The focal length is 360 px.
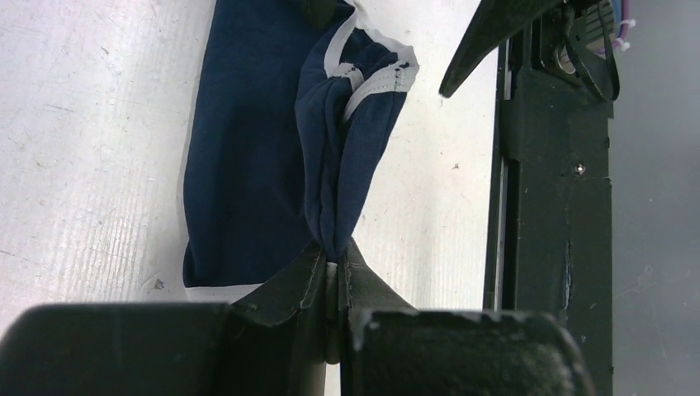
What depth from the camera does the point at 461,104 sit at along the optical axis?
28.1 centimetres

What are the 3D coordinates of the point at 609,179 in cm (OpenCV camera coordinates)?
(26.5, -2.3, 35.7)

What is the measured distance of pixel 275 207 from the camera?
0.196 metres

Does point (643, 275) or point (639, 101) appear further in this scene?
point (639, 101)

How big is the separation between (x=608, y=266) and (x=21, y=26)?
465mm

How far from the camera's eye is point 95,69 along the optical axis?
0.174 meters

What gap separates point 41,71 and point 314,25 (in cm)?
14.4

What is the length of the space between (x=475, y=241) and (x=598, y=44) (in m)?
0.270

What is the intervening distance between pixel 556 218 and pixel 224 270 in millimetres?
284

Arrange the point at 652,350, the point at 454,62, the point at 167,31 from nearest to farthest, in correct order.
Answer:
the point at 454,62
the point at 167,31
the point at 652,350

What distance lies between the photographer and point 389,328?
3.2cm

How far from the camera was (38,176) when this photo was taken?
16.1cm

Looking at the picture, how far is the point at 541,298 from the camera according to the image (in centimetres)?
29.9

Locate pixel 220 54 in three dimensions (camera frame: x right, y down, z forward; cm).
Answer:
(-7.0, -8.2, 19.6)

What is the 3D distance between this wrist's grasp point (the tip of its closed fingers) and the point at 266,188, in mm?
66

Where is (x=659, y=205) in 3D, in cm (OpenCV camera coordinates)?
(35.2, 0.3, 39.8)

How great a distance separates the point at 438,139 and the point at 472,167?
3.8 centimetres

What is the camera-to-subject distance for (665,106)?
0.429 metres

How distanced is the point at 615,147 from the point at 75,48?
1.505 feet

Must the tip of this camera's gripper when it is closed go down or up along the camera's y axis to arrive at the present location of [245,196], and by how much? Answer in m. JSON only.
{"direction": "up", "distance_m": 0.020}

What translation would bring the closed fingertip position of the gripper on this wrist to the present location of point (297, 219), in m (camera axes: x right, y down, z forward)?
(-0.023, -0.007, 0.047)

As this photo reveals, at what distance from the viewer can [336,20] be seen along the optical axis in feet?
0.732

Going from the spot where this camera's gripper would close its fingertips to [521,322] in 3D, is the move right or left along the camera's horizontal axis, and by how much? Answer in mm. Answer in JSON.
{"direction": "right", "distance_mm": 21}

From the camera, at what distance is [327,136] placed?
0.444 feet

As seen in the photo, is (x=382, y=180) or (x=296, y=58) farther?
(x=382, y=180)

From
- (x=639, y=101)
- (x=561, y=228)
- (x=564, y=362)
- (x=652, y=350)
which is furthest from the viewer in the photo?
(x=639, y=101)
